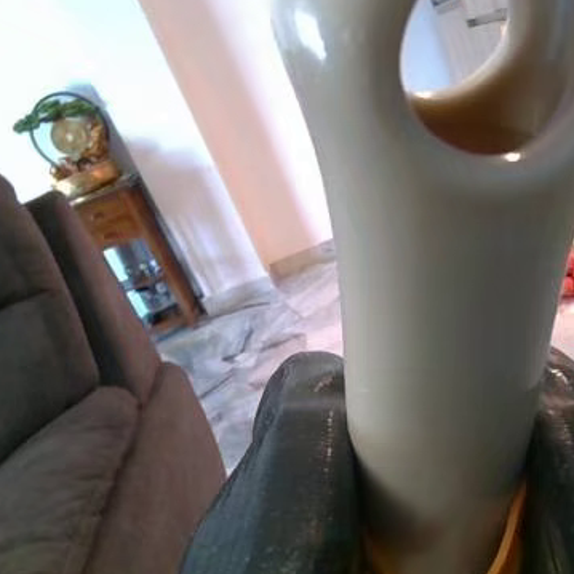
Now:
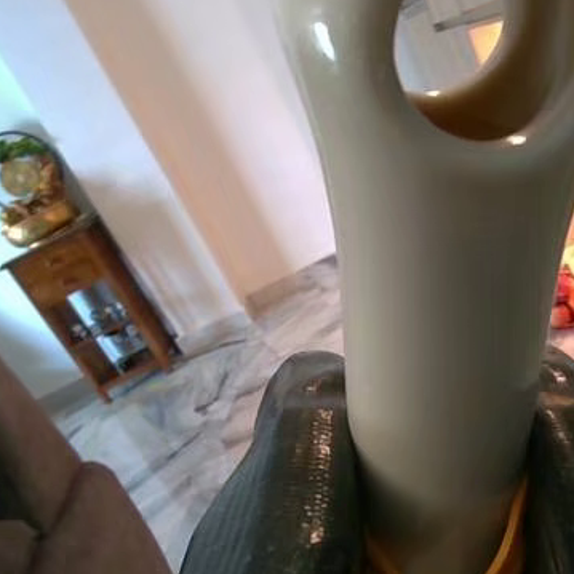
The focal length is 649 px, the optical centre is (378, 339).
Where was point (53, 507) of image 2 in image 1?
[147, 387]
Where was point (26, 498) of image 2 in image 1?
[129, 374]
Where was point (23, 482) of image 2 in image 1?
[127, 361]
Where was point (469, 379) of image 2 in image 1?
on the gripper
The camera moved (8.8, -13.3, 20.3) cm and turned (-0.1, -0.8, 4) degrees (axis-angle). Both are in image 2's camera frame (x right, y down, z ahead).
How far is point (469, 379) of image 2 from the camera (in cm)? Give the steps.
In image 1: it moves with the camera, so can't triangulate
Depth: about 6.1 cm
